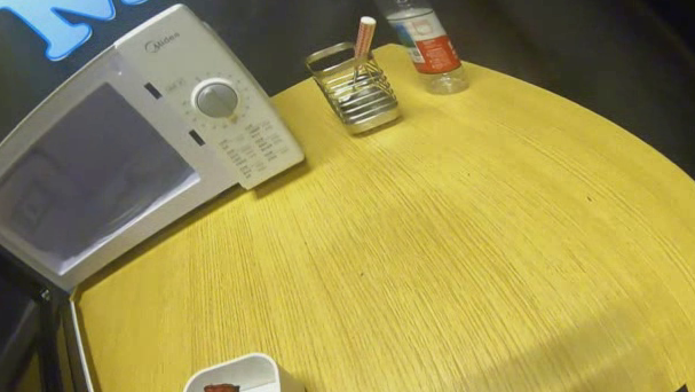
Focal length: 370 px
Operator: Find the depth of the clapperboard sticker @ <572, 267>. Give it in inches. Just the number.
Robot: no clapperboard sticker in view
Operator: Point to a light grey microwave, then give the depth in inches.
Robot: <167, 86>, 12 inches
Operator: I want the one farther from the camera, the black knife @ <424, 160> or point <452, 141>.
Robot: no black knife in this image
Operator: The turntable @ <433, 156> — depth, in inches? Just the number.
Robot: turntable not found
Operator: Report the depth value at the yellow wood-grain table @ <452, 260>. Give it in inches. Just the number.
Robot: 10
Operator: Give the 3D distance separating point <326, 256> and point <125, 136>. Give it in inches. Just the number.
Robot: 10
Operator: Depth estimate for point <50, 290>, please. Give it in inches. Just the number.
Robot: 13
